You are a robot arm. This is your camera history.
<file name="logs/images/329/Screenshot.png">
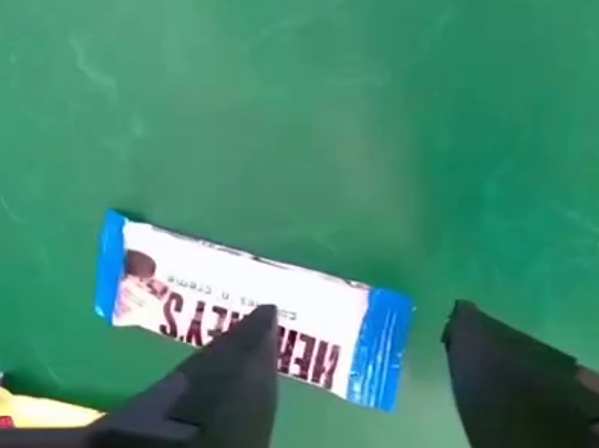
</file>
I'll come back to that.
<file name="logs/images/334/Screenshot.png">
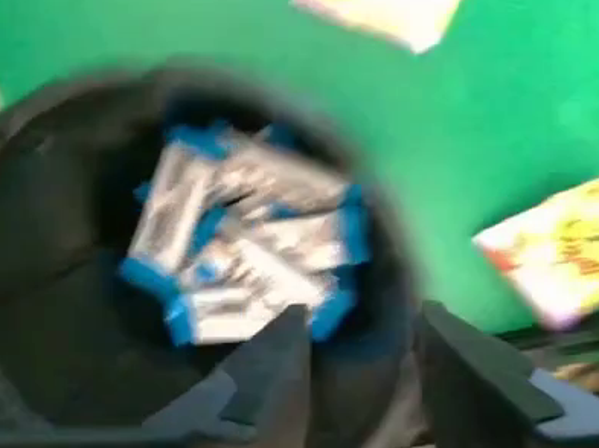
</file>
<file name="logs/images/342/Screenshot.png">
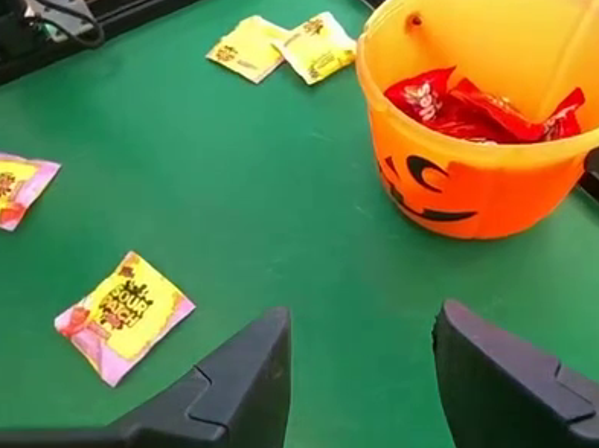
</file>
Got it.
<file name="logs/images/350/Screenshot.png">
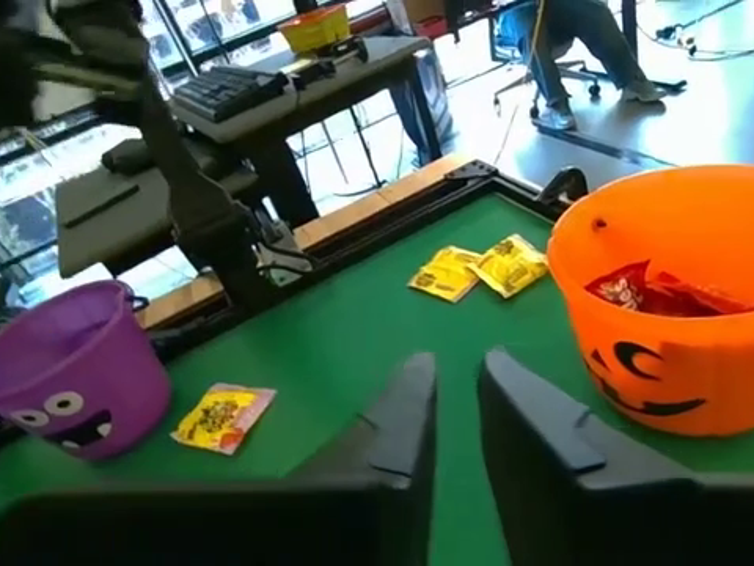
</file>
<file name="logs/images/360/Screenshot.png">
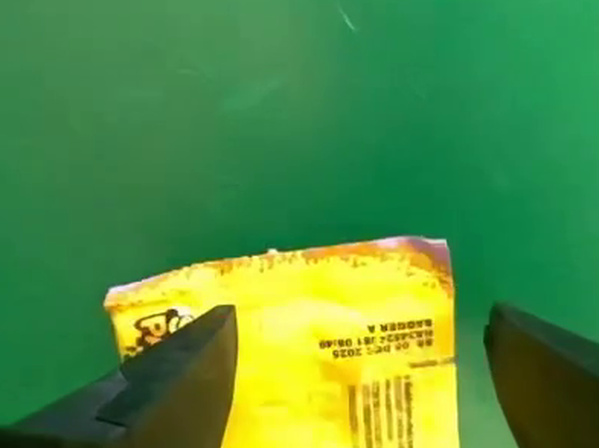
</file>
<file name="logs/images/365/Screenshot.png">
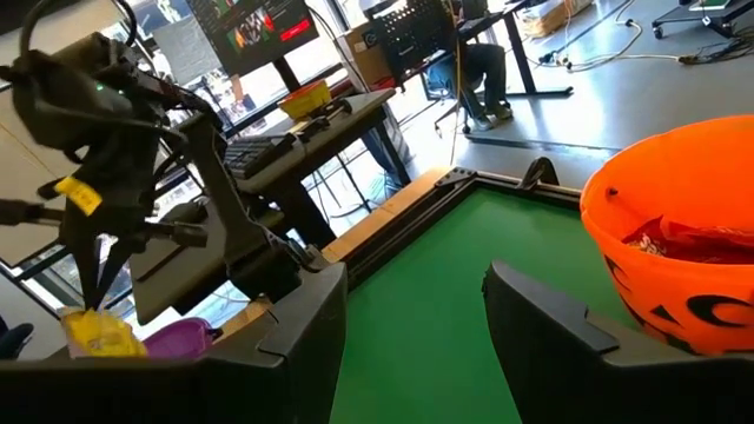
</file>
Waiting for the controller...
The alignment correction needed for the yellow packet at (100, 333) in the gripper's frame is 30 cm to the left and 19 cm down.
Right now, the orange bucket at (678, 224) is 35 cm from the gripper tips.
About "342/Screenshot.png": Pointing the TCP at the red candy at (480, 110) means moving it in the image up.
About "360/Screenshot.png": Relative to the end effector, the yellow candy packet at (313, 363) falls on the left.
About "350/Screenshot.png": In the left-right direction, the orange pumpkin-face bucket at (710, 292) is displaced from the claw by 22 cm to the right.
